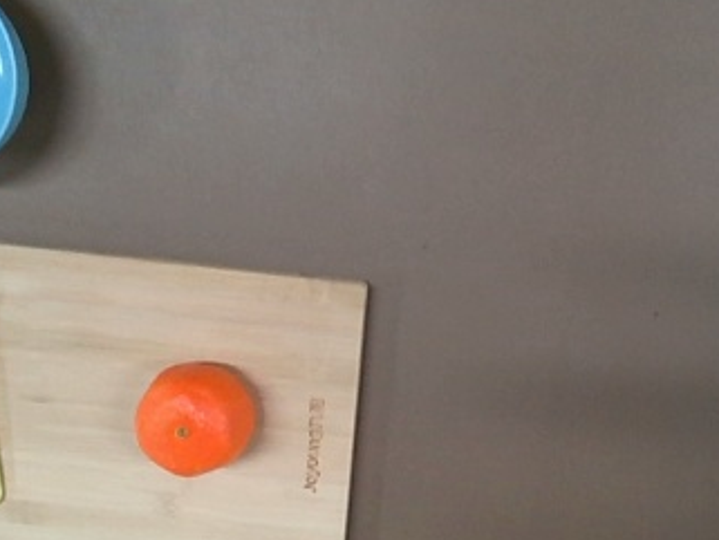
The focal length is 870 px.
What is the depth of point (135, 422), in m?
0.613
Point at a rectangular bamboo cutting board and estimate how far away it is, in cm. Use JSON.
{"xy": [88, 326], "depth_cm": 59.9}
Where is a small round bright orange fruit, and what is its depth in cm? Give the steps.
Position in the image: (198, 415)
Edges: (138, 435), (253, 397)
Apparent size = √((253 − 138)² + (435 − 397)²) = 121 px
True size ≈ 7.6 cm
Depth = focal length × true size / apparent size = 870 × 7.6 / 121 = 54.6 cm
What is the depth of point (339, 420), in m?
0.610
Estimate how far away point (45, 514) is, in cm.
63.0
